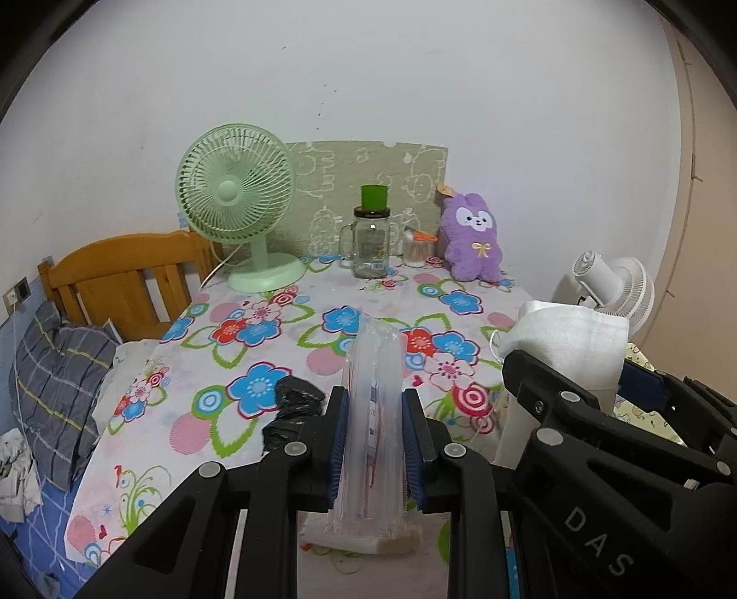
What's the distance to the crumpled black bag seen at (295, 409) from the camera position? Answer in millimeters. 259 mm
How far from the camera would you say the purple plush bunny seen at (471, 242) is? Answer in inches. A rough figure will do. 22 in
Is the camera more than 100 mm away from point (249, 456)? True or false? true
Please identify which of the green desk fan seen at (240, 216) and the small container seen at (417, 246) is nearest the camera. the green desk fan
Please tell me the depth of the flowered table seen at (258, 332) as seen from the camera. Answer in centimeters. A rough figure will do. 42 cm
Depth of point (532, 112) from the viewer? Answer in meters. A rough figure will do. 0.49 m
